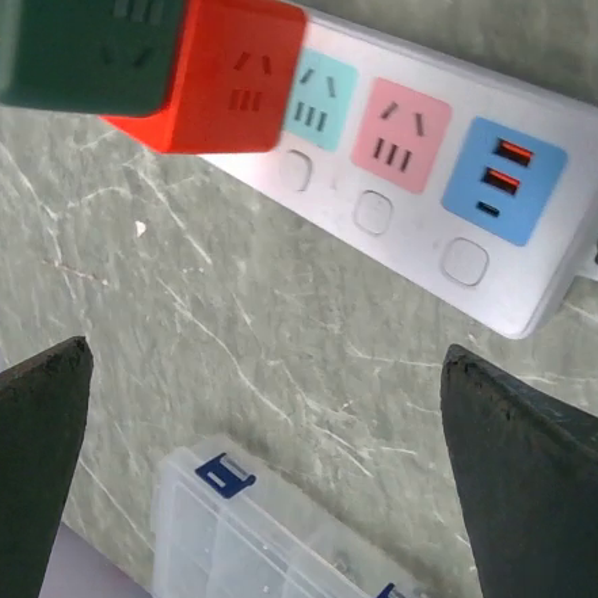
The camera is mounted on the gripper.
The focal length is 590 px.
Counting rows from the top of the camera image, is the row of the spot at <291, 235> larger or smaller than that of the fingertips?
smaller

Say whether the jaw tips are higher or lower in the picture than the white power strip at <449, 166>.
lower

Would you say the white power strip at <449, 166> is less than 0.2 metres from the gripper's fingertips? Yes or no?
yes

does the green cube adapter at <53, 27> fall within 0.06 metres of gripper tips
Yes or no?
no

